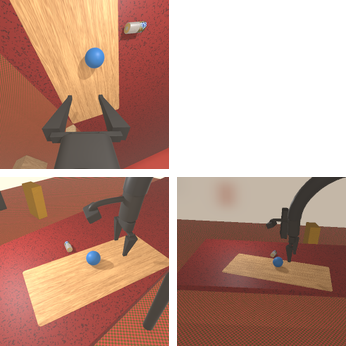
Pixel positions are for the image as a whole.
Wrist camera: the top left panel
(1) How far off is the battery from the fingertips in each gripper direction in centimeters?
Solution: right by 13.7 centimeters, up by 16.6 centimeters, forward by 9.1 centimeters
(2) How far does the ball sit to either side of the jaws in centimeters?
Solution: right by 2.4 centimeters
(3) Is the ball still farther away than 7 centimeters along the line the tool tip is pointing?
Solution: no
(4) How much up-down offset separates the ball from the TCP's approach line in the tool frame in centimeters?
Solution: up by 9.0 centimeters
